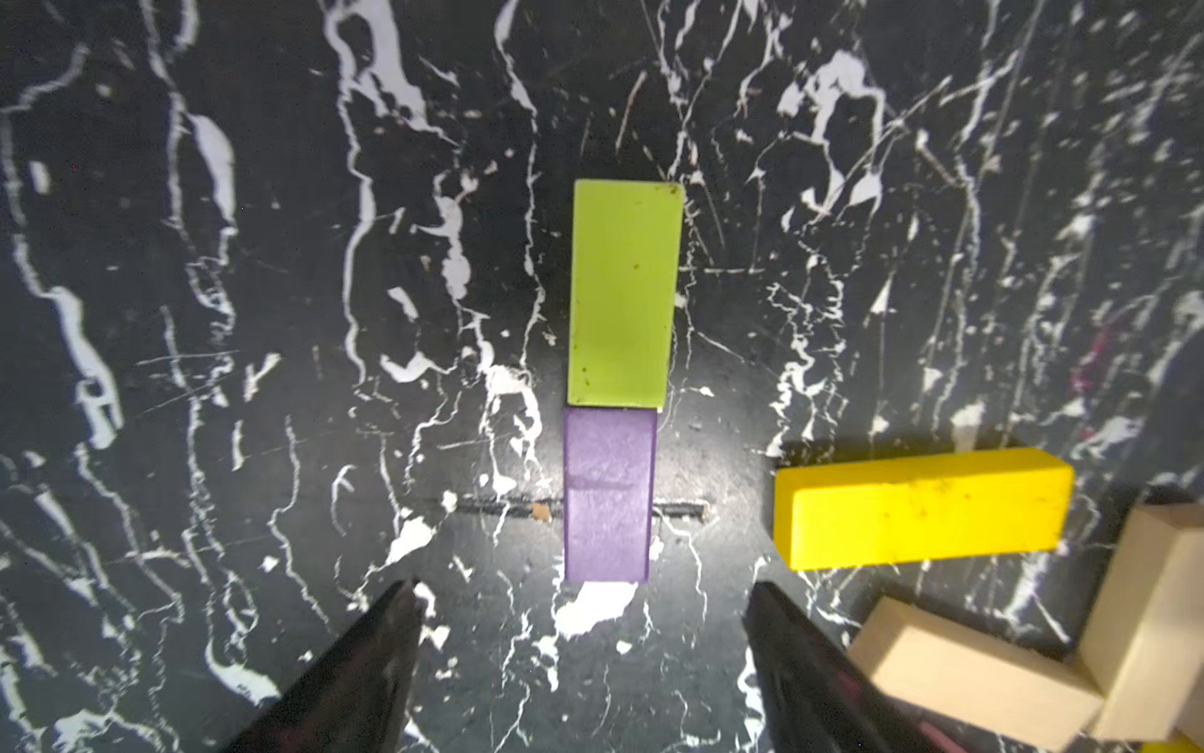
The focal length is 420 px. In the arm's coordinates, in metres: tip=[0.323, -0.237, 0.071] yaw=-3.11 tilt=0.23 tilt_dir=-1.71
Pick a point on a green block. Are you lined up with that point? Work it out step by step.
Green block: pixel (623, 292)
Where the gripper would land: (585, 501)
Gap right in the picture ≈ 0.011 m
Gap up in the picture ≈ 0.063 m
Picture right, in the arm's axes = (cos(yaw), sin(yaw)) = (cos(-3.11), sin(-3.11)) = (-1.000, -0.032)
Picture up, in the arm's axes = (-sin(yaw), cos(yaw)) = (0.032, -1.000)
Move = gap right × picture right + gap up × picture up = 0.011 × (-1.000, -0.032) + 0.063 × (0.032, -1.000) = (-0.009, -0.063) m
New position = tip + move = (0.323, -0.237) + (-0.009, -0.063) = (0.314, -0.300) m
Distance to move = √((-0.009)² + (-0.063)²) = 0.064 m
Lined up (within 0.02 m)? 0.064 ≥ 0.02, so no
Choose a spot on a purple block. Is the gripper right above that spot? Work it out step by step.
Purple block: pixel (610, 492)
Where the gripper would land: (585, 501)
Gap right in the picture ≈ 0.008 m
Gap up in the picture ≈ 0.003 m
Picture right, in the arm's axes = (cos(yaw), sin(yaw)) = (cos(-3.11), sin(-3.11)) = (-1.000, -0.032)
Picture up, in the arm's axes = (-sin(yaw), cos(yaw)) = (0.032, -1.000)
Move = gap right × picture right + gap up × picture up = 0.008 × (-1.000, -0.032) + 0.003 × (0.032, -1.000) = (-0.008, -0.003) m
New position = tip + move = (0.323, -0.237) + (-0.008, -0.003) = (0.315, -0.240) m
Distance to move = √((-0.008)² + (-0.003)²) = 0.009 m
Lined up (within 0.02 m)? 0.009 < 0.02, so yes
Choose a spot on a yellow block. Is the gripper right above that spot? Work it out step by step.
Yellow block: pixel (920, 509)
Where the gripper would land: (585, 501)
Gap right in the picture ≈ 0.110 m
Gap up in the picture ≈ -0.004 m
Picture right, in the arm's axes = (cos(yaw), sin(yaw)) = (cos(-3.11), sin(-3.11)) = (-1.000, -0.032)
Picture up, in the arm's axes = (-sin(yaw), cos(yaw)) = (0.032, -1.000)
Move = gap right × picture right + gap up × picture up = 0.110 × (-1.000, -0.032) + (-0.004) × (0.032, -1.000) = (-0.110, 0.000) m
New position = tip + move = (0.323, -0.237) + (-0.110, 0.000) = (0.213, -0.237) m
Distance to move = √((-0.110)² + 0.000²) = 0.110 m
Lined up (within 0.02 m)? 0.110 ≥ 0.02, so no
